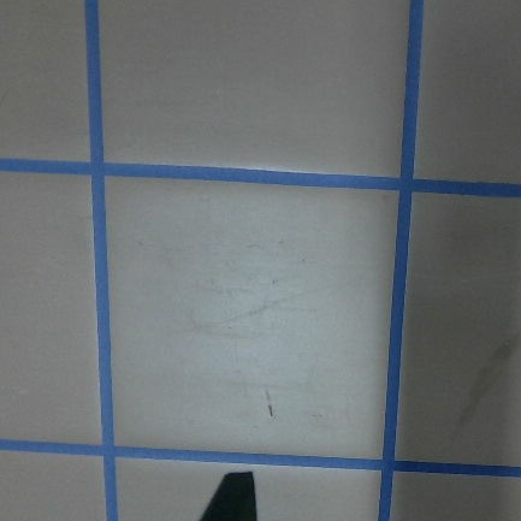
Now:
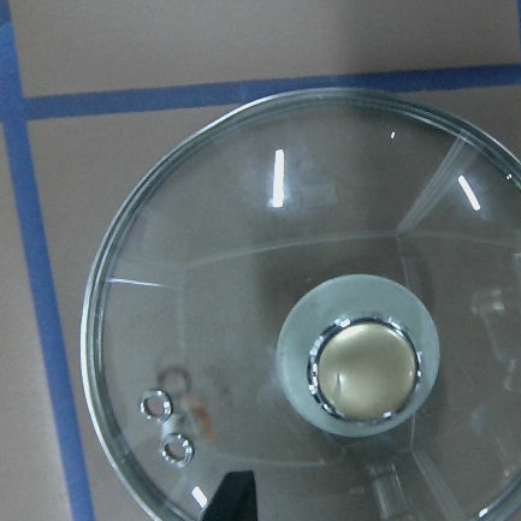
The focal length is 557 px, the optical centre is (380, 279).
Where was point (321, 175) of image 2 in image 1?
out of view
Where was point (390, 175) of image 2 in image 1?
out of view
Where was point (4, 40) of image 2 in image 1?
out of view
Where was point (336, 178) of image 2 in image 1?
out of view
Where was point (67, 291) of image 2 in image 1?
out of view
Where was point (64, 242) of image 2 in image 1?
out of view
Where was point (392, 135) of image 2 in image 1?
out of view
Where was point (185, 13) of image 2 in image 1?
out of view
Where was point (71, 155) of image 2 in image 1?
out of view
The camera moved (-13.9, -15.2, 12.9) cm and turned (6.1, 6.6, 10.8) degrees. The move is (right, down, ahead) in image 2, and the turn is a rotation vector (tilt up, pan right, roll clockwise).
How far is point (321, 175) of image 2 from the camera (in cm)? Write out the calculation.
Same point in image 1: out of view, so can't triangulate
Depth by eye ≈ 26.7 cm
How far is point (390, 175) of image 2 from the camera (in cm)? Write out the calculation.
Same point in image 1: out of view, so can't triangulate
Depth by eye ≈ 27.2 cm
